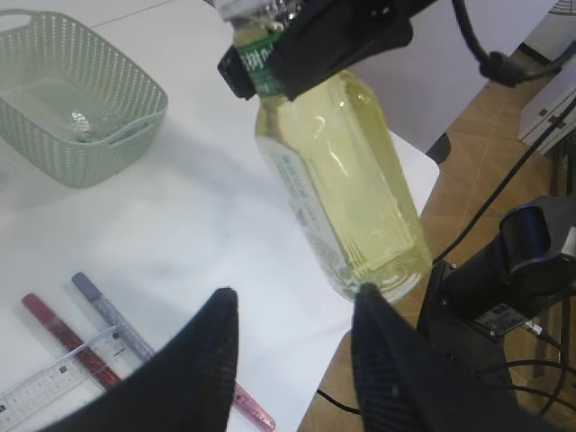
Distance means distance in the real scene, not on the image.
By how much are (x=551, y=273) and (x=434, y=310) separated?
0.150m

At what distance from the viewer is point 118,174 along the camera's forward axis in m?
0.552

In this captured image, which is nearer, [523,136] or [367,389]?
[367,389]

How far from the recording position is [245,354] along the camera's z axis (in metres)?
0.471

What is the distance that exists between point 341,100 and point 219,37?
663mm

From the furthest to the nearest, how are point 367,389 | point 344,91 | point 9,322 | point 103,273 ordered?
point 103,273
point 9,322
point 344,91
point 367,389

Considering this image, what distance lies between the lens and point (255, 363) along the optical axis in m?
0.469

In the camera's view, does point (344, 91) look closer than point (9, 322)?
Yes

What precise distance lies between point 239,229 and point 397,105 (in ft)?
2.625

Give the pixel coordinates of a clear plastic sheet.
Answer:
[76, 121]

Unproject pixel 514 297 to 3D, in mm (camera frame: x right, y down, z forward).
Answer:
(261, 111, 516)

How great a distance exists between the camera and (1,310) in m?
0.410

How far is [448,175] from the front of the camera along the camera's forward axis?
2121 mm

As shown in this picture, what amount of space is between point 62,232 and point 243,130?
1.016 ft

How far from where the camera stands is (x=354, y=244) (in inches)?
9.82

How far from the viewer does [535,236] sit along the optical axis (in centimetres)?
48.8

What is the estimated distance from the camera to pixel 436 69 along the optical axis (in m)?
1.120

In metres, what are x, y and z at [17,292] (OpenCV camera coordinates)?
(-0.258, 0.086, 0.425)
